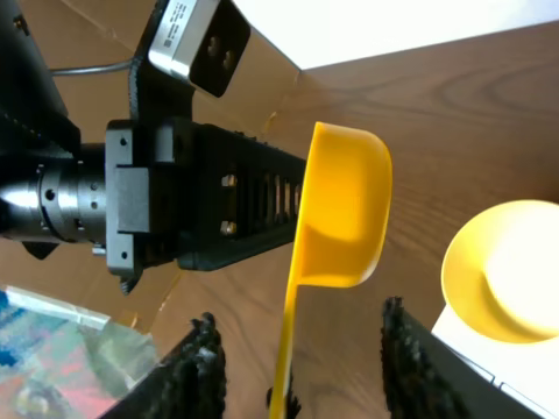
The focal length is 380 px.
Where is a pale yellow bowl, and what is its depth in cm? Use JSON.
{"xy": [526, 267], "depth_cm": 32.5}
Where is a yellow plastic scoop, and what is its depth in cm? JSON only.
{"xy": [347, 185], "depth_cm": 11.9}
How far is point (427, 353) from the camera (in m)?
0.068
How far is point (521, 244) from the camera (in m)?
0.330
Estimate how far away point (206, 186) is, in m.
0.163
